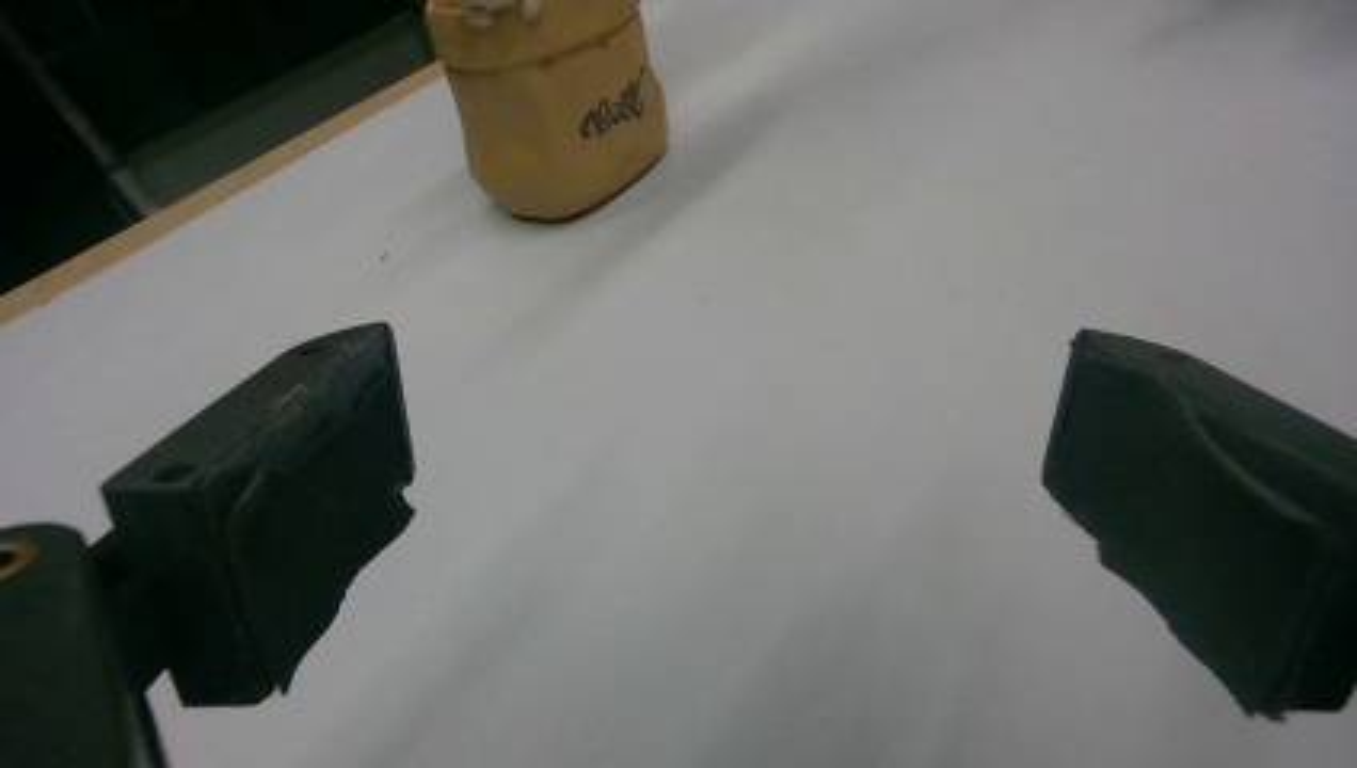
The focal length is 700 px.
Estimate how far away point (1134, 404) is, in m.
0.077
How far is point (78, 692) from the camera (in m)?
0.048
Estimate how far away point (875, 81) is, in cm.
30.9
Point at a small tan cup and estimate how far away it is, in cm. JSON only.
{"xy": [558, 94], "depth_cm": 24.2}
